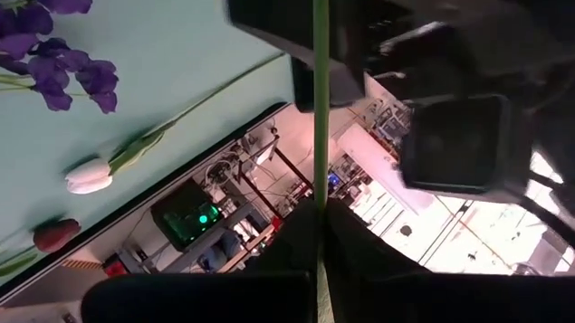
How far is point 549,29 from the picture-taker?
78 mm

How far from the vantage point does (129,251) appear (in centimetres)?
284.0

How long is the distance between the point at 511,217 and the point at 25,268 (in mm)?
4225

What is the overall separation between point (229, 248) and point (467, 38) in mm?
2813

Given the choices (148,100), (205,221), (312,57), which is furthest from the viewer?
(205,221)

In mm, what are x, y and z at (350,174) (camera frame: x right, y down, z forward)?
(781, 156, 3583)

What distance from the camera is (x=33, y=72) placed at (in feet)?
0.55

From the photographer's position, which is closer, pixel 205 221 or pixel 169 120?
pixel 169 120

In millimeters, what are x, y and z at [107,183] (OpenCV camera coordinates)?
(-203, 24, 328)

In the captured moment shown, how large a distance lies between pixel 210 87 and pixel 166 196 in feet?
8.07

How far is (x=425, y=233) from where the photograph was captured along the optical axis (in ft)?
11.34

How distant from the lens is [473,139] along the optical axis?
0.13 m

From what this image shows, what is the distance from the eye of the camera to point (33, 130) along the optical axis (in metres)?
0.24

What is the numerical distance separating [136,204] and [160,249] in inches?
123.33

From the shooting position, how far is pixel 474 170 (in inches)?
5.17

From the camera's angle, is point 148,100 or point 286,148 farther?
point 286,148

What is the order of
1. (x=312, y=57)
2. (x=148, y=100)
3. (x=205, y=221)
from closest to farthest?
1. (x=312, y=57)
2. (x=148, y=100)
3. (x=205, y=221)

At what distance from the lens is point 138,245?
9.896 feet

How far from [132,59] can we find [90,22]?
5.2 centimetres

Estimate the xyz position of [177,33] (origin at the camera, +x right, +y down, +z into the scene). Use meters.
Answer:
(-0.104, -0.122, 0.277)

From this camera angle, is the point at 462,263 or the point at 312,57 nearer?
the point at 312,57

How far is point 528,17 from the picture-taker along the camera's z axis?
0.251ft

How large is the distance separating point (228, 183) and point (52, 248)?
8.630 feet
